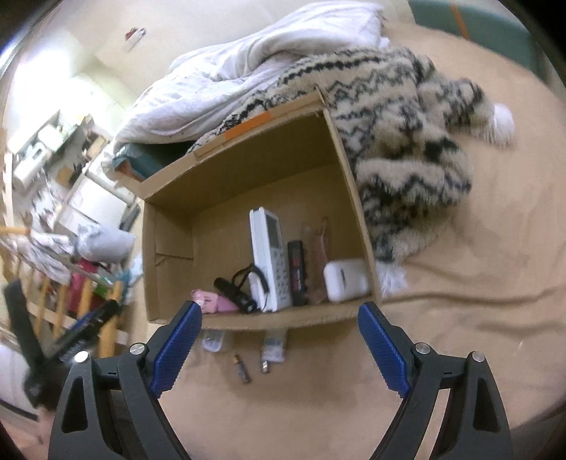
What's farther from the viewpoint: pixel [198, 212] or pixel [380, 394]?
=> The farther one is pixel [198, 212].
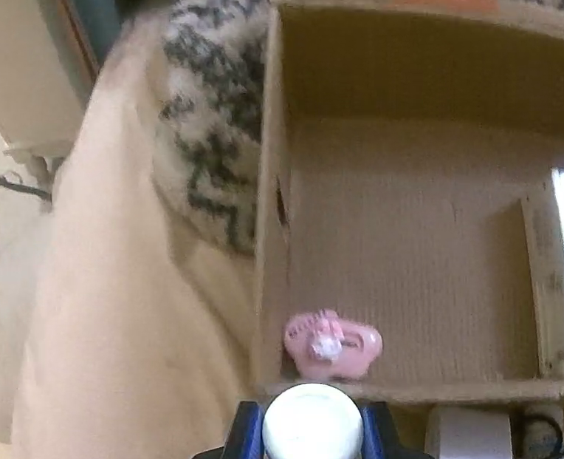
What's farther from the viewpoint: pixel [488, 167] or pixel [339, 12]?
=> The farther one is pixel [488, 167].
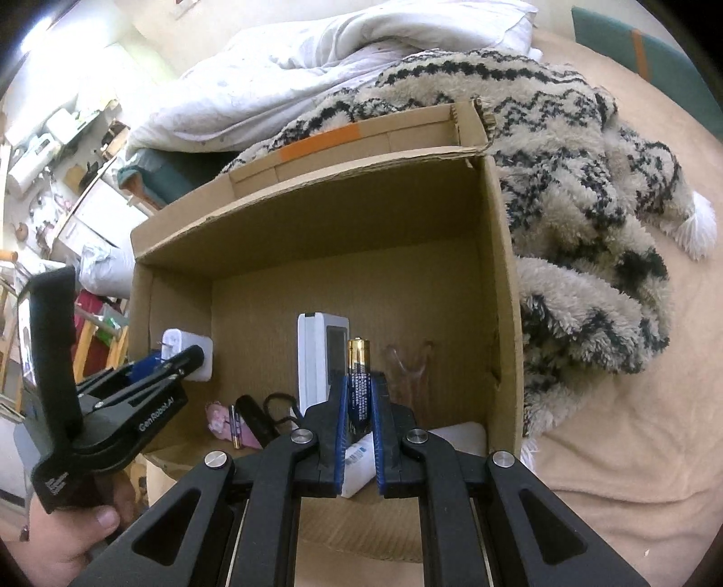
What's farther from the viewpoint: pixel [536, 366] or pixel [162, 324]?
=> The farther one is pixel [162, 324].
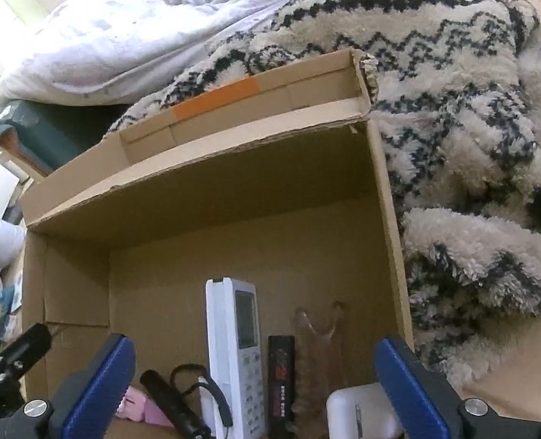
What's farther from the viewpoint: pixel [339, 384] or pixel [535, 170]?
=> The farther one is pixel [339, 384].
